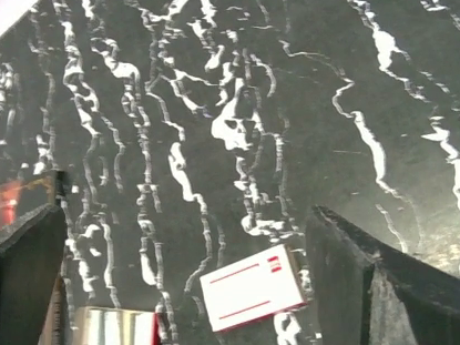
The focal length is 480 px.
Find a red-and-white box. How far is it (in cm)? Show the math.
Location: (253, 287)
Edges: (241, 260), (259, 317)
Size in pixels = √((259 − 241)² + (317 − 260)²) = 60 px
Real size ≈ 3.9 cm
Depth = focal length × real size / size in pixels = 480 × 3.9 / 60 = 31.2 cm
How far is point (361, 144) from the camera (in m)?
0.309
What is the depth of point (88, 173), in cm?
45.1
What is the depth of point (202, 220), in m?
0.366
